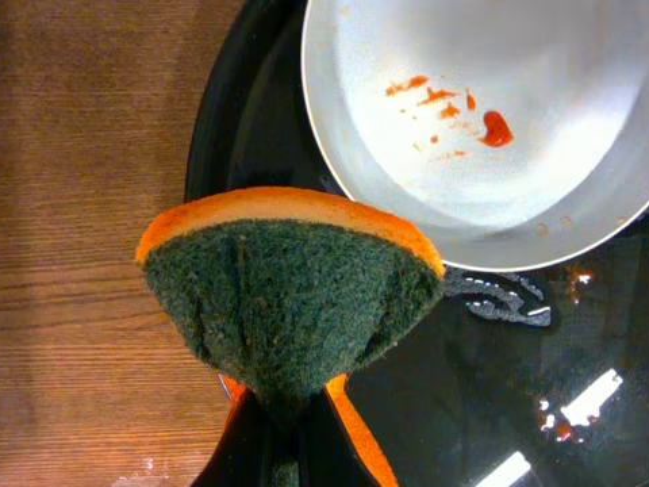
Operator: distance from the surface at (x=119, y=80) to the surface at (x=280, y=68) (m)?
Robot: Straight line: 0.076 m.
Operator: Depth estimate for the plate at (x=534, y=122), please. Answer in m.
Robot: Its depth is about 0.223 m.
